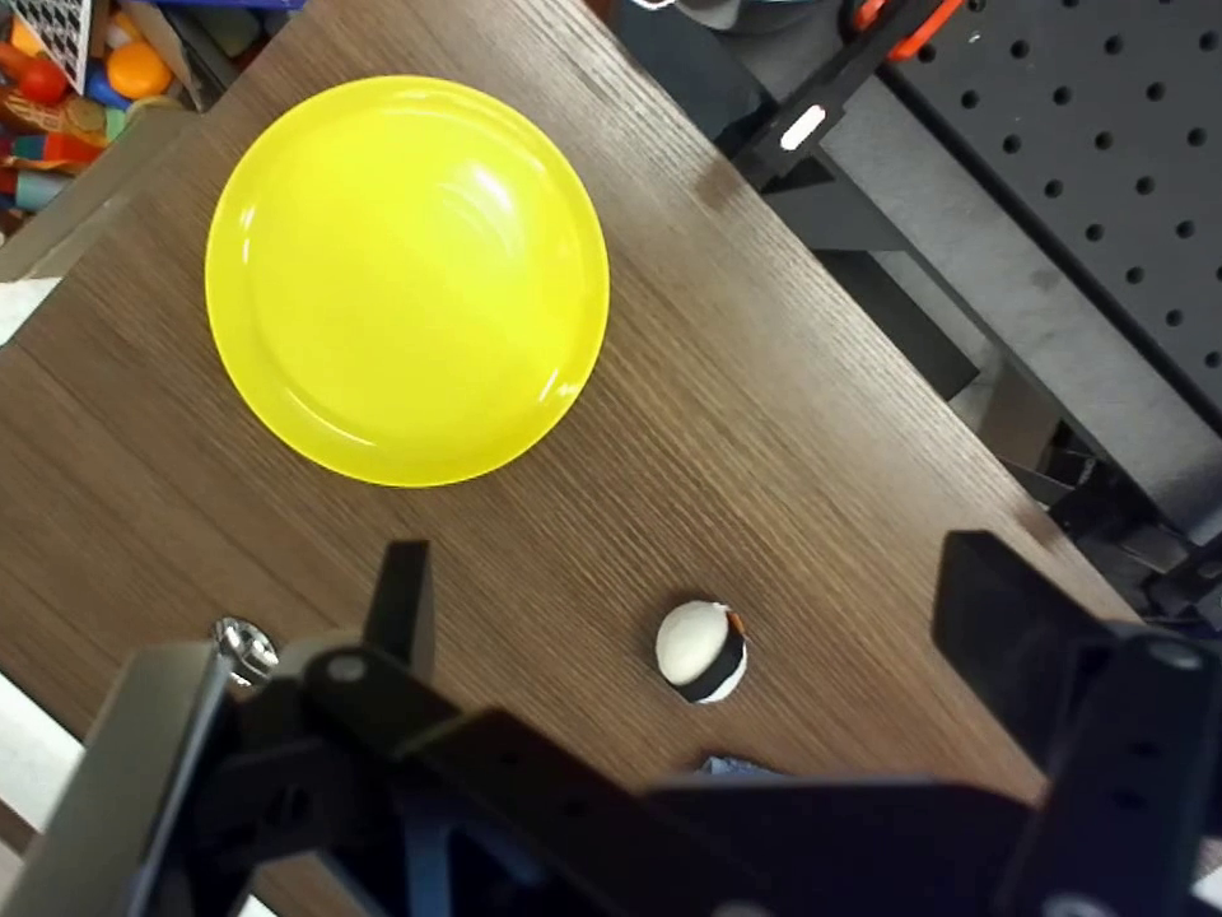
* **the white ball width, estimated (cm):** 4.5
